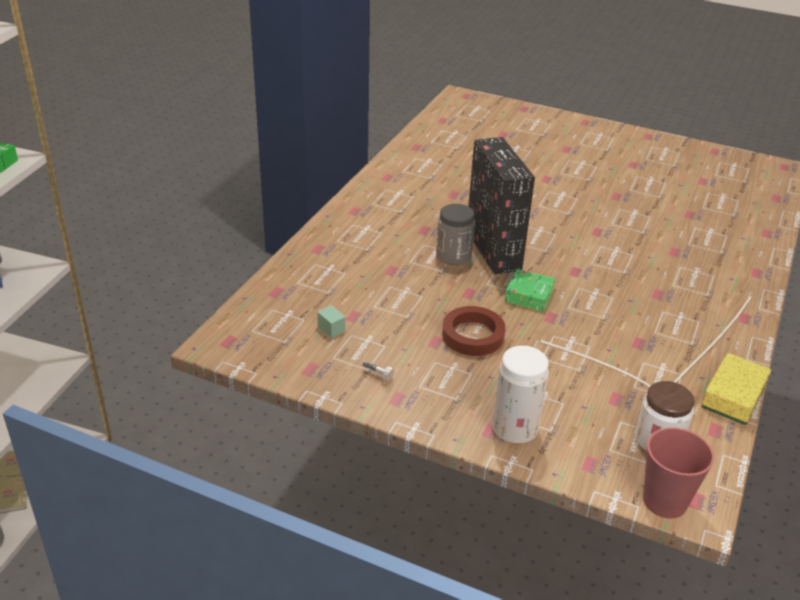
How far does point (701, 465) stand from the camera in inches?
51.69

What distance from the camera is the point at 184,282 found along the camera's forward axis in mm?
3055

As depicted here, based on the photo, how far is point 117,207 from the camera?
3.408 meters

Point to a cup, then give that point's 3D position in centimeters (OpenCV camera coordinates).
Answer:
(677,456), at (40.1, 22.6, 134.4)

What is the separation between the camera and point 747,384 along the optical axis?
150.5 centimetres

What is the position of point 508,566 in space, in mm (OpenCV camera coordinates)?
(257, 630, 2201)

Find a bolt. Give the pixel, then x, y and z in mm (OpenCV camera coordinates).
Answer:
(384, 372), at (-25, 119, 1527)

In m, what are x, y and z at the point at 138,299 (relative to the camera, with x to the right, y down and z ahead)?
(-0.836, -0.002, 2.975)

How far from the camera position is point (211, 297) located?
299.6 cm

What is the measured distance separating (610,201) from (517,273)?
1.309 ft

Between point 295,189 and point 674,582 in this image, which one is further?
point 295,189

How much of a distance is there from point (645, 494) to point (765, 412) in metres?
1.487

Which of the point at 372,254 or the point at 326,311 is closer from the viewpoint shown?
the point at 326,311

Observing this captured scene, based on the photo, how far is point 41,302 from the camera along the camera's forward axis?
2946mm

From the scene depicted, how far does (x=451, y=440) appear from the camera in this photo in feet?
4.714

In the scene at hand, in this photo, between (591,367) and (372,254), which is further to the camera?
(372,254)

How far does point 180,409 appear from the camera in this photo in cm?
258.4

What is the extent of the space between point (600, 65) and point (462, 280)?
3162 millimetres

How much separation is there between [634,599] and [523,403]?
997mm
